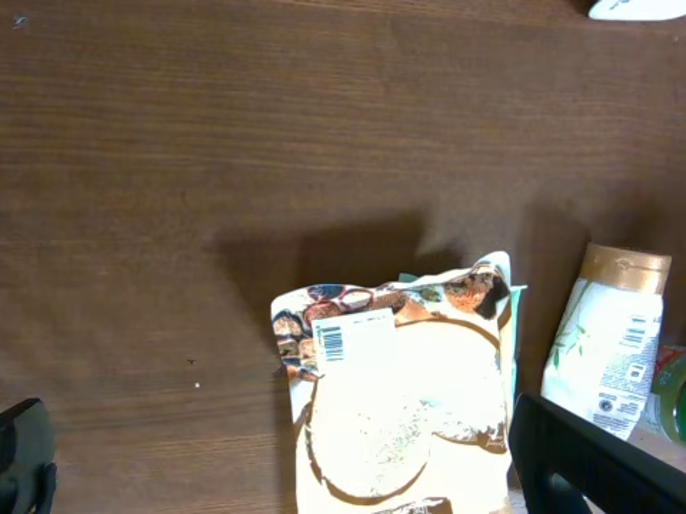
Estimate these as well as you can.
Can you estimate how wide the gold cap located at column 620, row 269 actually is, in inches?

1.0 in.

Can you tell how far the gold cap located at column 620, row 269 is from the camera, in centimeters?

30.6 cm.

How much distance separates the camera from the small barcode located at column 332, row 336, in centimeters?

27.9 cm.

